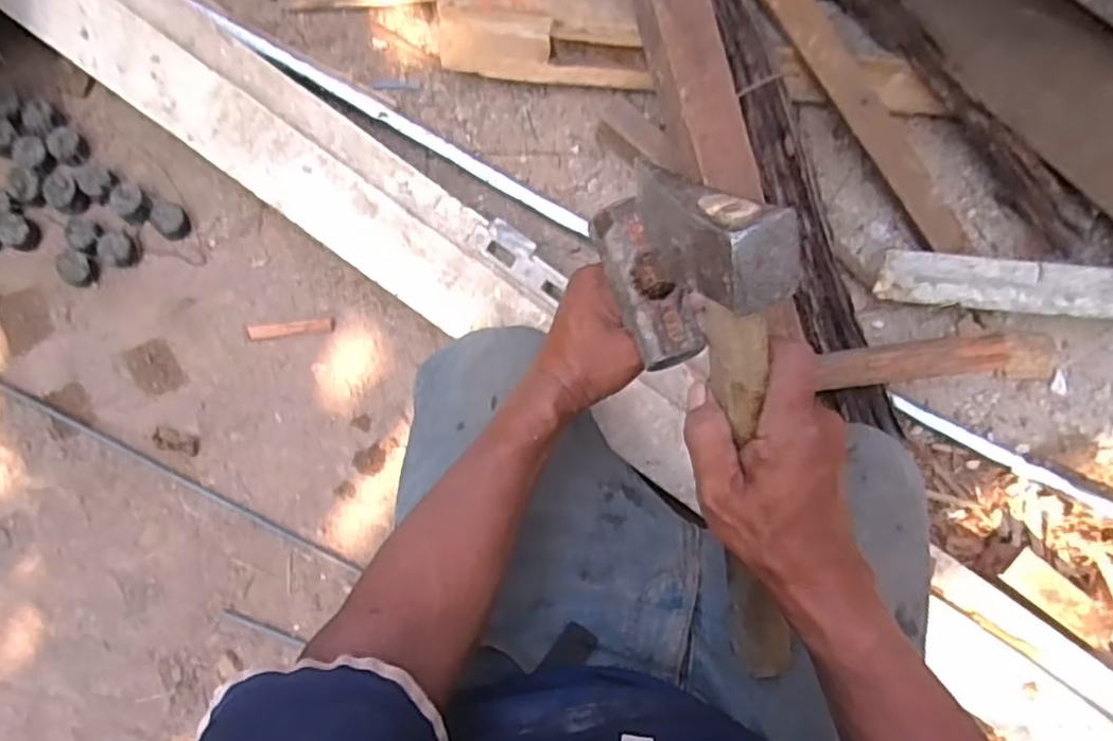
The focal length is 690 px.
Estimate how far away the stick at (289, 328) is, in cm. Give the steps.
Edges: (246, 333), (334, 325)
Actual size ≈ 9.8 cm
Size in the image = √((334 − 246)² + (333 − 325)²) = 88 px
Depth = focal length × actual size ÷ size in the image = 690 × 9.8 ÷ 88 = 76.8 cm
